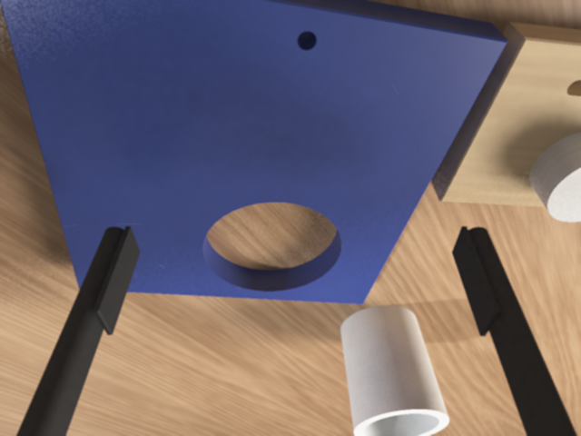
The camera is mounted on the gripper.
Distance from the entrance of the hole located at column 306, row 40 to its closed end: 0.4 cm
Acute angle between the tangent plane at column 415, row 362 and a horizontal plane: 88 degrees
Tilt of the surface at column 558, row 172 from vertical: 0 degrees
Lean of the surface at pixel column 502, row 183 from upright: 90 degrees
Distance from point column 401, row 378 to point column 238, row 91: 14.3 cm
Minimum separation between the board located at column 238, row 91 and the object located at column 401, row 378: 2.2 cm
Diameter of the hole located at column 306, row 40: 0.5 cm
